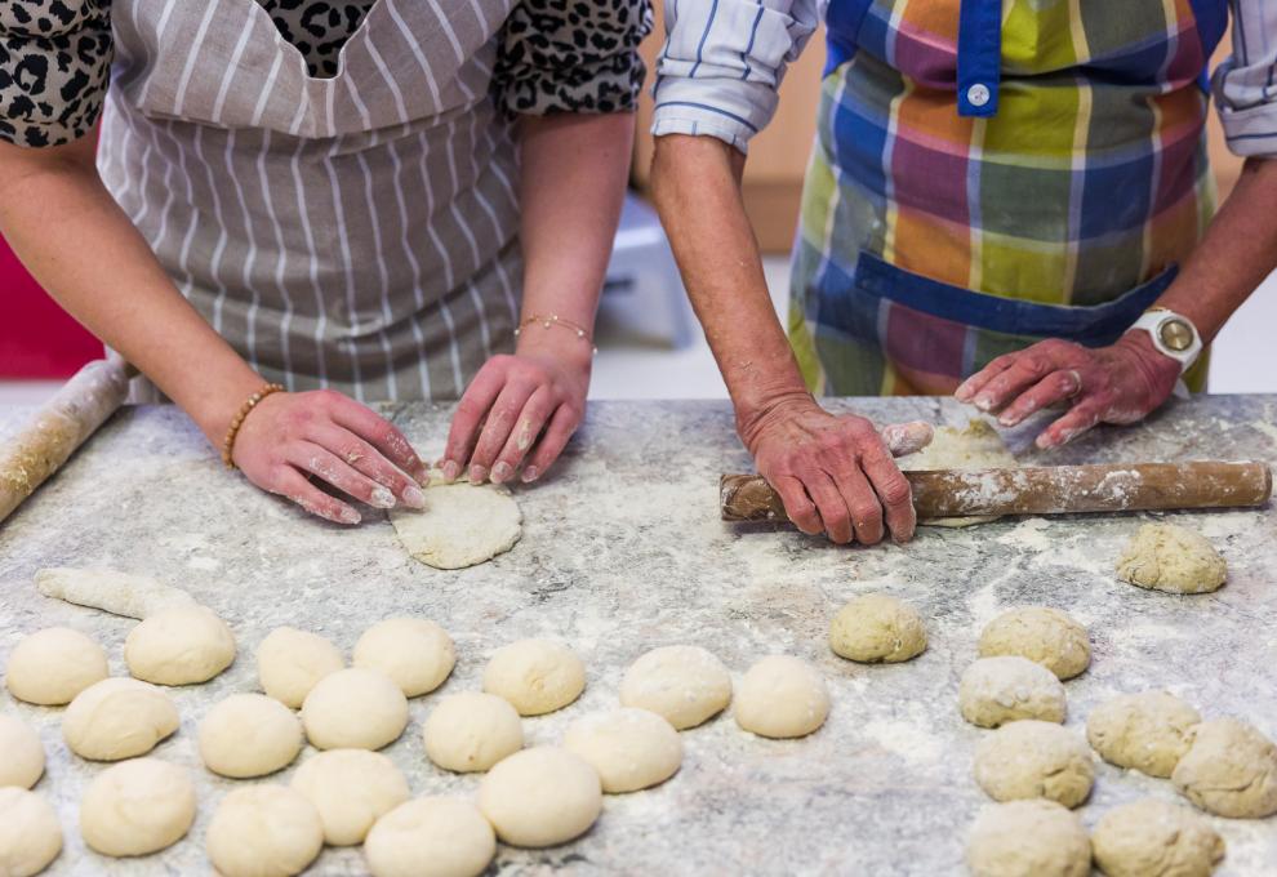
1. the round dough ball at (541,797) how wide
0.08 meters.
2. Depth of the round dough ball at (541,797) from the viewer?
1.32 meters.
